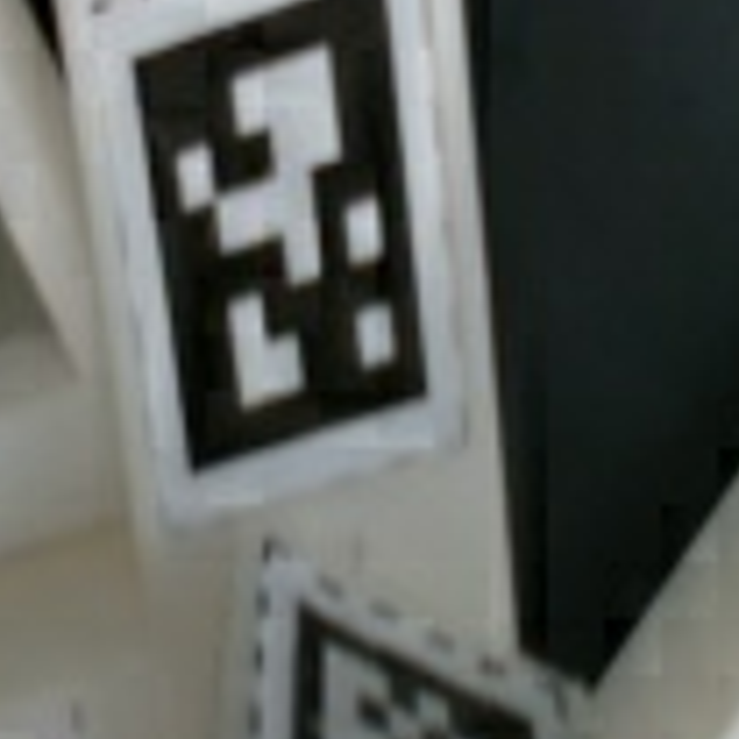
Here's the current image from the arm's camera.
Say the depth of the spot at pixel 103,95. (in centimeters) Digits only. 8.6
